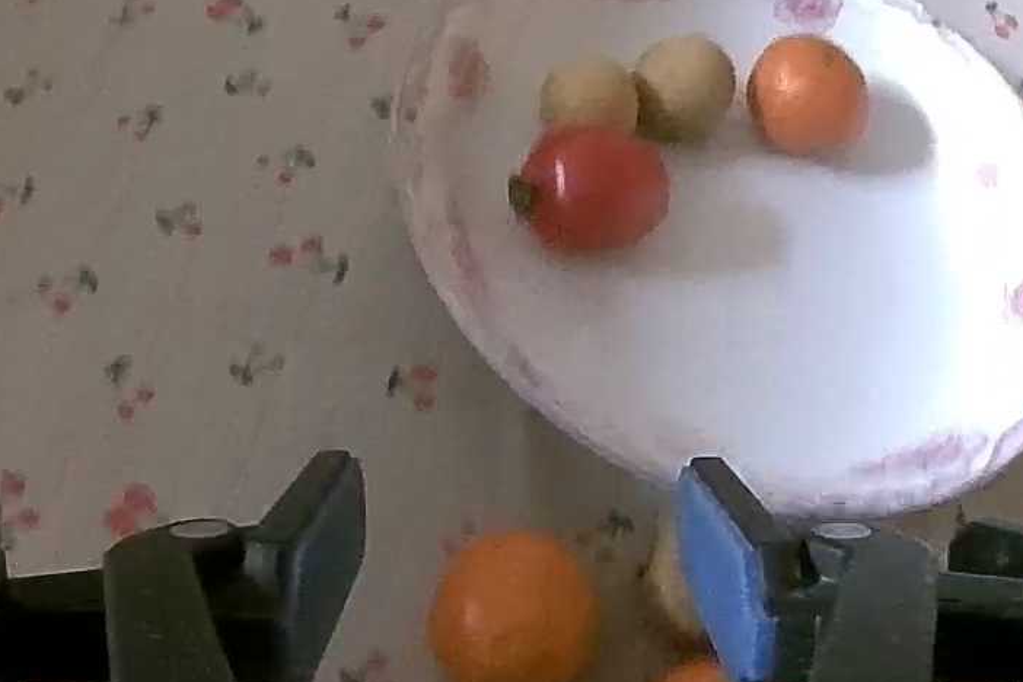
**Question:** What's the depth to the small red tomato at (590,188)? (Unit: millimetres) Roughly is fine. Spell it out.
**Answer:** Two hundred fifty-three millimetres.

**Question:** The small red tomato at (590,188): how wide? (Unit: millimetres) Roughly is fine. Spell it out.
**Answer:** Thirty-nine millimetres.

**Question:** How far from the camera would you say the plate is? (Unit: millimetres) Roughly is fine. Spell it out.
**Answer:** Two hundred seventy-three millimetres.

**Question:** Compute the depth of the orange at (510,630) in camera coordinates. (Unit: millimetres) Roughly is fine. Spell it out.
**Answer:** One hundred ninety-three millimetres.

